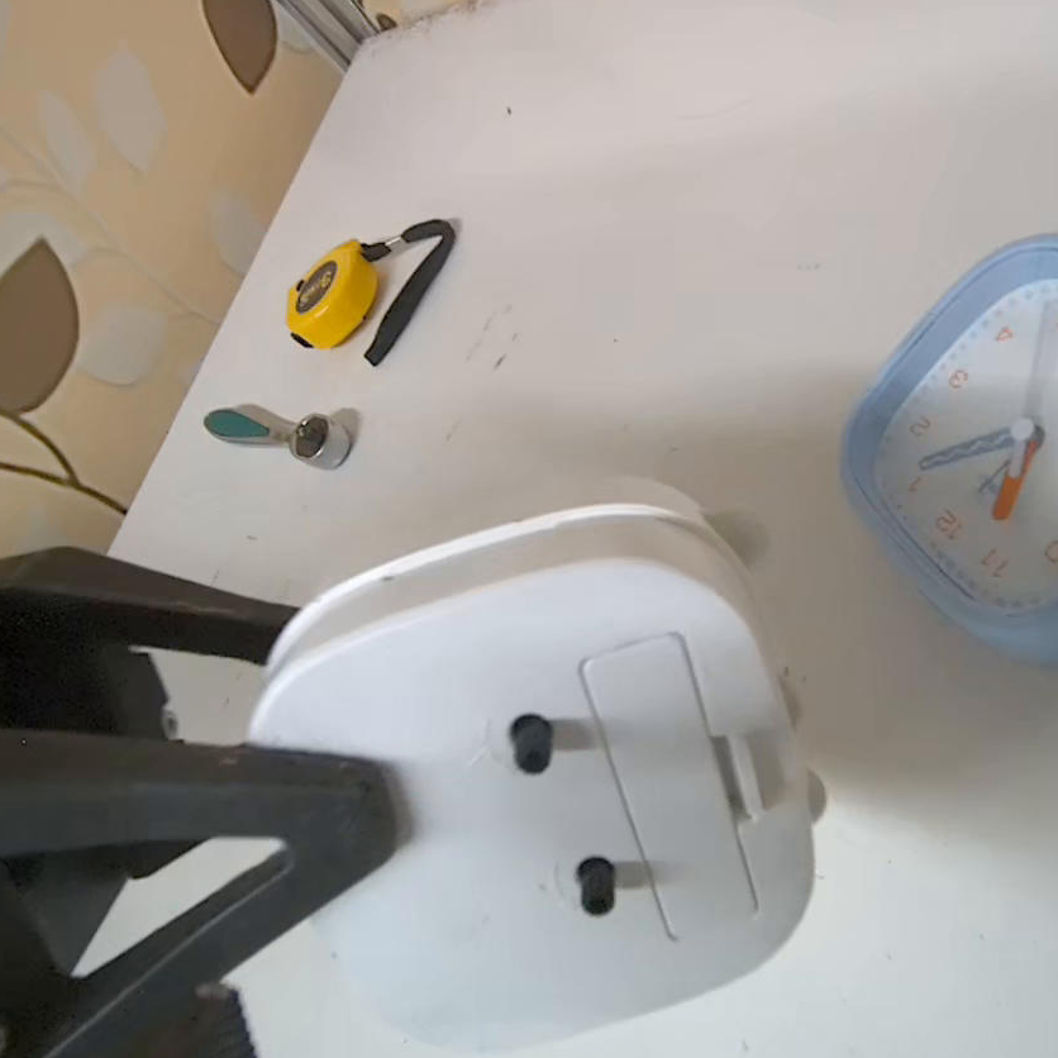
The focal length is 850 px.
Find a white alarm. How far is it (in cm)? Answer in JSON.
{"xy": [538, 781], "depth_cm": 13.9}
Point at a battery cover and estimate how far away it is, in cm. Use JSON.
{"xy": [670, 781], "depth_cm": 13.9}
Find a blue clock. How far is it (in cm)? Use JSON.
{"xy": [1054, 451], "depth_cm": 21.7}
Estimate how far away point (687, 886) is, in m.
0.146
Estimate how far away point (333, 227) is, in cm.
58.0
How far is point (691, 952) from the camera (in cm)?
15.1
